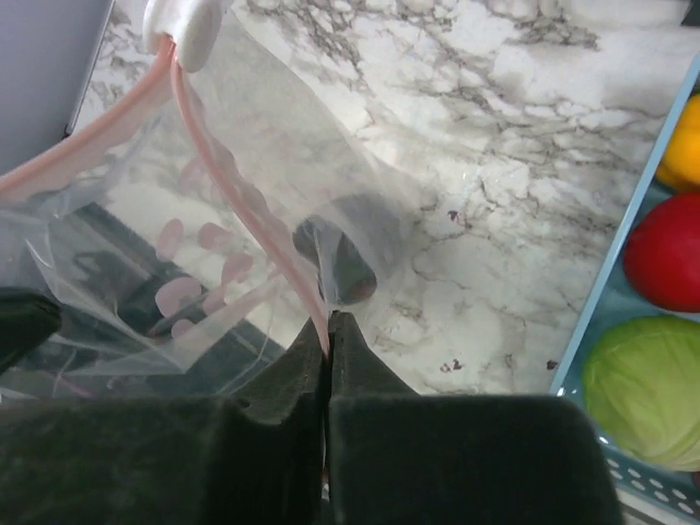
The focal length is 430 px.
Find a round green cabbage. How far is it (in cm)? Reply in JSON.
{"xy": [642, 366], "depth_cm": 26.2}
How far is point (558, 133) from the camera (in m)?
0.349
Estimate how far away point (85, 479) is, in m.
0.030
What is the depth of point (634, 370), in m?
0.265
